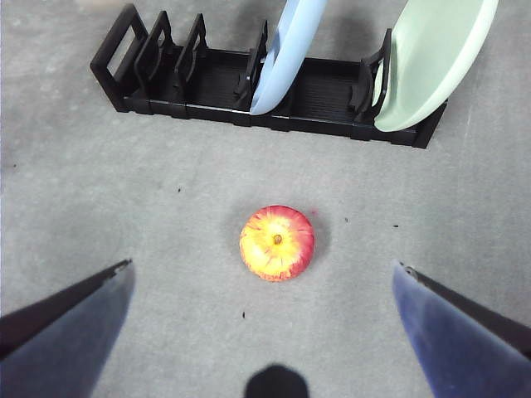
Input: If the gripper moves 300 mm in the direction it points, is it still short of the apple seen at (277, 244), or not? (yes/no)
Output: no
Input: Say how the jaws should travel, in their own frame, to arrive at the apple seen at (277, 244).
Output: 5 mm to the right; 90 mm down; 186 mm forward
